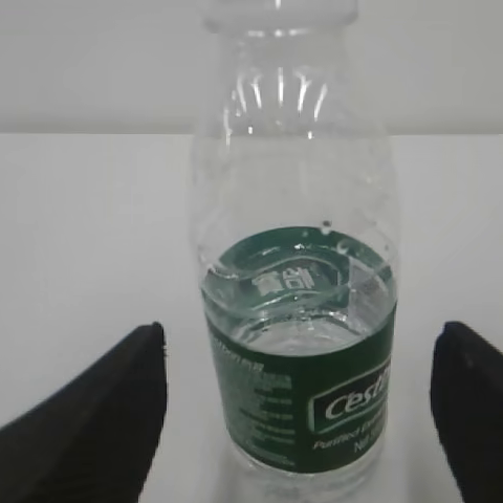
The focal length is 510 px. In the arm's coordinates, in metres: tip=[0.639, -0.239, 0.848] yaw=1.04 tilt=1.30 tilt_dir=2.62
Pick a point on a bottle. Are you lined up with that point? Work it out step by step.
Bottle: pixel (298, 315)
Where the gripper would land, going straight down: (300, 419)
Gap right in the picture ~ 0.000 m
Gap up in the picture ~ 0.014 m
Picture right, in the arm's axes = (cos(yaw), sin(yaw)) = (cos(1.04), sin(1.04)) = (0.506, 0.862)
Picture up, in the arm's axes = (-sin(yaw), cos(yaw)) = (-0.862, 0.506)
Move = gap right * picture right + gap up * picture up = 0.000 * (0.506, 0.862) + 0.014 * (-0.862, 0.506) = (-0.012, 0.007) m
New position = tip + move = (0.639, -0.239) + (-0.012, 0.007) = (0.627, -0.232) m
Distance to move = sqrt((-0.012)**2 + 0.007**2) = 0.014 m
Lined up (within 0.02 m)? 0.014 < 0.02, so yes
